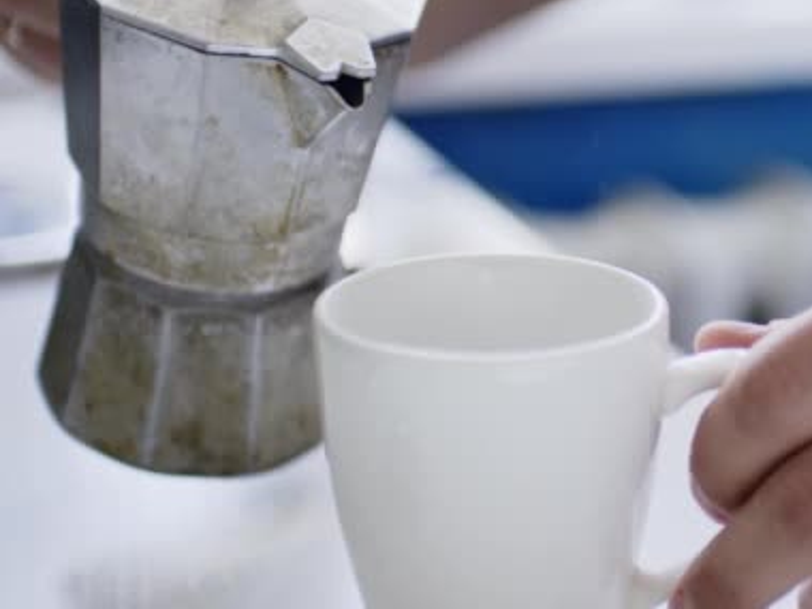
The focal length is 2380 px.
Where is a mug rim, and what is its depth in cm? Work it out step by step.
Pixel: (488, 355)
Opposite edges: (313, 313), (667, 308)
Span in the image = sqrt((667 - 313)^2 + (313 - 308)^2) = 354 px
Physical span: about 8.5 cm
Depth = focal length * physical span / span in the image = 2380 * 8.5 / 354 = 57.1 cm
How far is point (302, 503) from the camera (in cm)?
71.3
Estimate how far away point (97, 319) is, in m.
0.725
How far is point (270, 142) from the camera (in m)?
0.661
